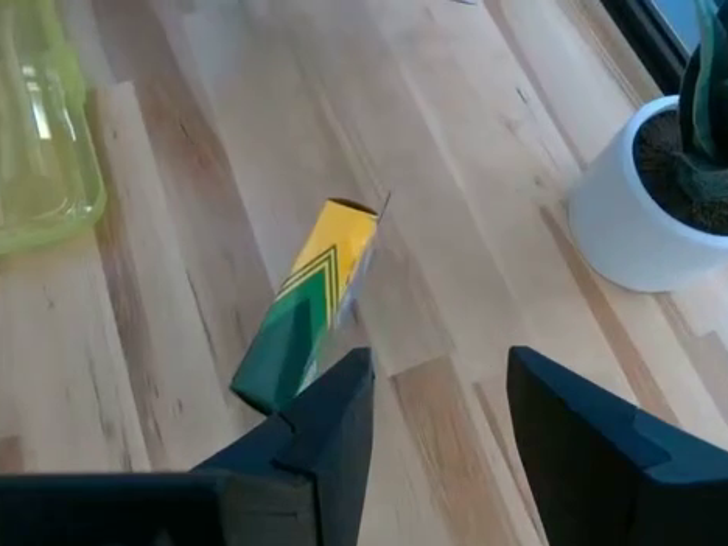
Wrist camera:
The physical width of the box near column 305, row 304 comes out to 0.029 m.
The camera depth at the box near column 305, row 304 is 0.219 m.
The longest measurement of the box near column 305, row 304 is around 0.102 m.
